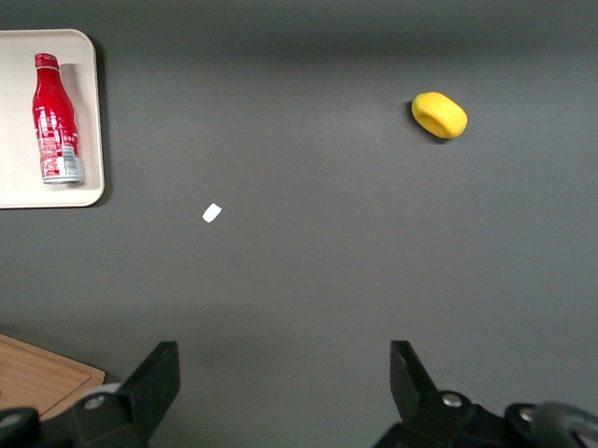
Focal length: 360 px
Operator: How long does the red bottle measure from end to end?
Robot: 0.191 m.
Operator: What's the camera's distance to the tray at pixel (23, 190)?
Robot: 0.575 m.
